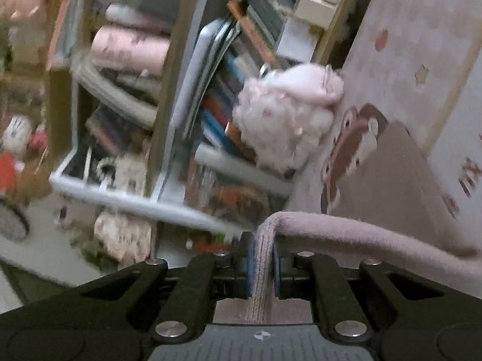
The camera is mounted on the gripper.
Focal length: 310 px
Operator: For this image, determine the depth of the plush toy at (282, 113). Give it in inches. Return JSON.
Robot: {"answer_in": 21.0}
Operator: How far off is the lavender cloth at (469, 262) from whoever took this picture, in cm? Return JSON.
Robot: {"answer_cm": 18.2}
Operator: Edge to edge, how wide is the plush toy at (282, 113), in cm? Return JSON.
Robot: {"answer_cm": 17.6}
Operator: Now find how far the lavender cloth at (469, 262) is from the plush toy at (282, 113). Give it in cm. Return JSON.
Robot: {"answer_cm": 40.7}
